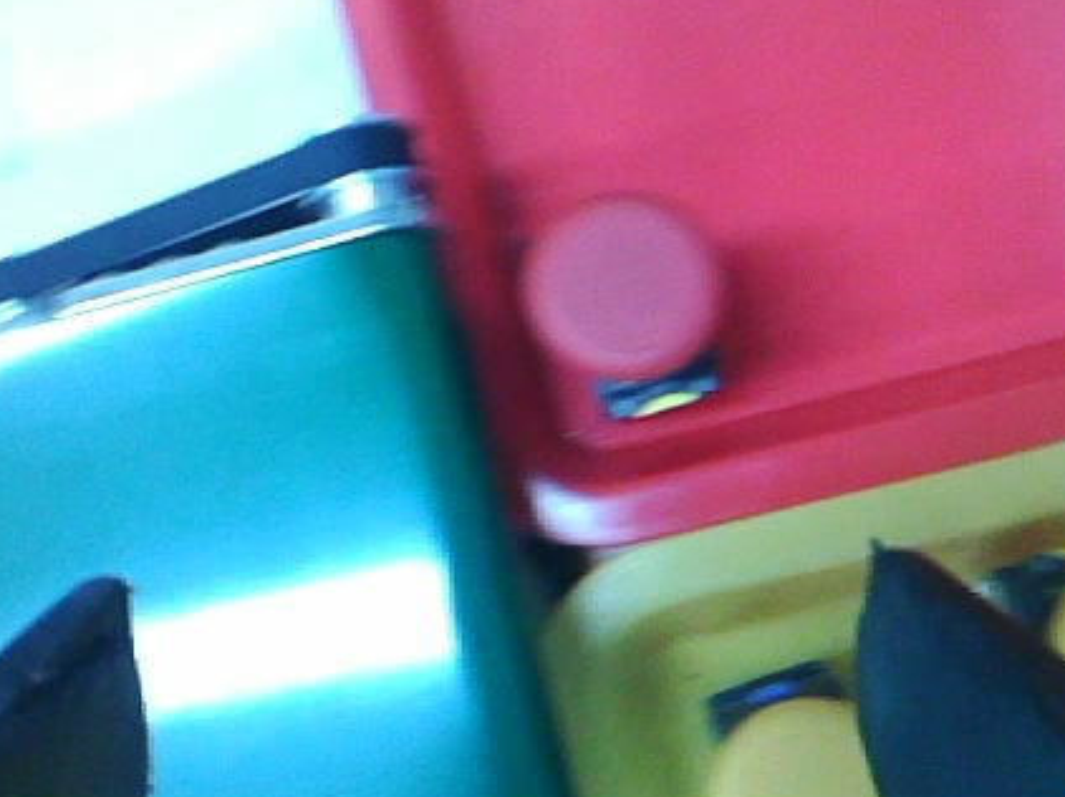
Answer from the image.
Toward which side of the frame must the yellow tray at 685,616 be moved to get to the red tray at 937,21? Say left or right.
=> right
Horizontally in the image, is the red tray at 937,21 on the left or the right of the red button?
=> right
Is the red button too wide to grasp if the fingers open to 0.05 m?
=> no
